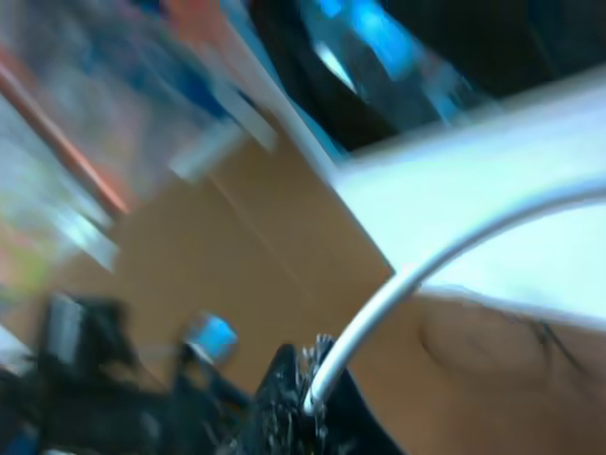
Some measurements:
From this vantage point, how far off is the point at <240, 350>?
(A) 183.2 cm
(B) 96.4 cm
B
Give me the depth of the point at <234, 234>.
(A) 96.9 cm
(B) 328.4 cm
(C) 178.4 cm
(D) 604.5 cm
A
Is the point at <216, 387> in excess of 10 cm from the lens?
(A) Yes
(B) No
A
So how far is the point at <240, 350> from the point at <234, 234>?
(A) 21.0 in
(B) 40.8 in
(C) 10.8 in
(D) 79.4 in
C
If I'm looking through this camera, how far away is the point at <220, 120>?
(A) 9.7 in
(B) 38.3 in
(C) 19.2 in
B
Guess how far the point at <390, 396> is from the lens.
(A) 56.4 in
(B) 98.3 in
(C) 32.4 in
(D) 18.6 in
C
